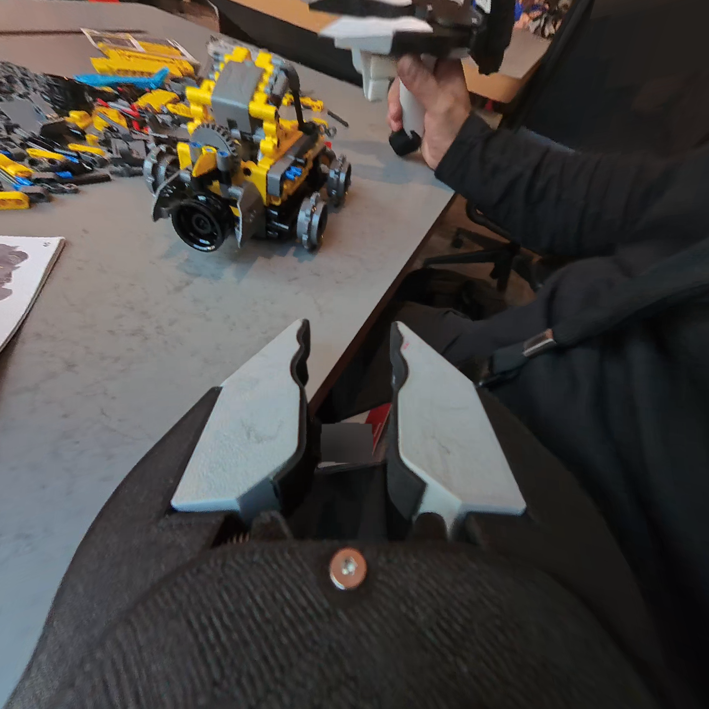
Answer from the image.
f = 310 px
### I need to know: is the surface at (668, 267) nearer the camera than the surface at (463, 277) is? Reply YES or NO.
YES

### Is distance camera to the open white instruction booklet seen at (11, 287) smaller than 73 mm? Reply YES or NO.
NO

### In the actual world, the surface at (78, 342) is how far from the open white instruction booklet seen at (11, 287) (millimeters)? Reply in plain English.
The surface at (78, 342) and the open white instruction booklet seen at (11, 287) are 55 mm apart.

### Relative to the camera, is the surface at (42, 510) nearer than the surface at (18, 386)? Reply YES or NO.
YES

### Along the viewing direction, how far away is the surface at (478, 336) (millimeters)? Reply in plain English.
The camera sees the surface at (478, 336) at a depth of 239 mm.

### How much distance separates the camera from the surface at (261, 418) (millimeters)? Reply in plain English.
In camera coordinates, the surface at (261, 418) has a depth of 82 mm.

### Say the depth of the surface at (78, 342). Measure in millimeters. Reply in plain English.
The distance between the lens and the surface at (78, 342) is 157 mm.

